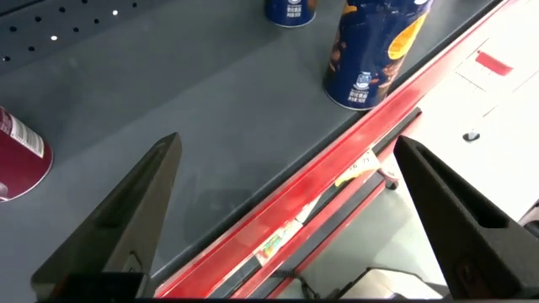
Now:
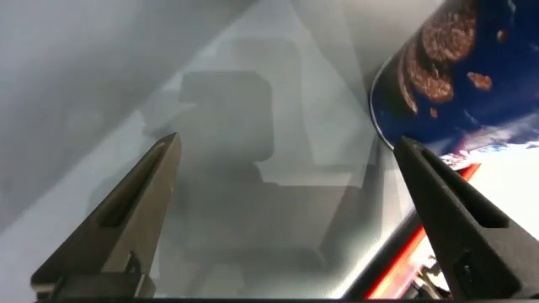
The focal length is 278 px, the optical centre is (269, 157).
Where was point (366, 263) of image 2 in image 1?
[321, 139]
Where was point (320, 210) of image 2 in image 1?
[300, 116]
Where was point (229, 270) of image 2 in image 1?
[253, 135]
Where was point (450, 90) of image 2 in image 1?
[347, 50]
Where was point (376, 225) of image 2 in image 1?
[327, 124]
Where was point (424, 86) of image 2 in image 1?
[341, 54]
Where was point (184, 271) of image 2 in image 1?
[231, 134]
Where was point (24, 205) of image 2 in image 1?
[157, 104]
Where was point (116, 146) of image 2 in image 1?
[204, 86]
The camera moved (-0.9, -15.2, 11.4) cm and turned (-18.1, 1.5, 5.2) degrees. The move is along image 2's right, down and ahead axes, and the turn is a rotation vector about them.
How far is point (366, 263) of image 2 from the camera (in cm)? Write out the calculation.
Match in image 1: (321, 139)
Lens distortion: small
Without the rotation = (321, 139) rotated by (18.1, -1.5, -5.2) degrees = (311, 41)
Disparity in y = 41 - 263 = -222 px
Pixels from centre = 41 - 157 = -116 px
Depth = (focal length * move down - pixels from centre * move ahead) / disparity = (278 * (-15.2) - (-116) * 11.4) / (-222) = (-4225.6 - (-1322.4)) / (-222) = -2903.2 / (-222) = 13.1 cm
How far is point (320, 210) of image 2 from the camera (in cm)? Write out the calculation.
Match in image 1: (300, 116)
Lens distortion: small
Without the rotation = (300, 116) rotated by (18.1, -1.5, -5.2) degrees = (287, 16)
Disparity in y = 16 - 210 = -194 px
Pixels from centre = 16 - 157 = -141 px
Depth = (focal length * move down - pixels from centre * move ahead) / disparity = (278 * (-15.2) - (-141) * 11.4) / (-194) = (-4225.6 - (-1607.4)) / (-194) = -2618.2 / (-194) = 13.5 cm
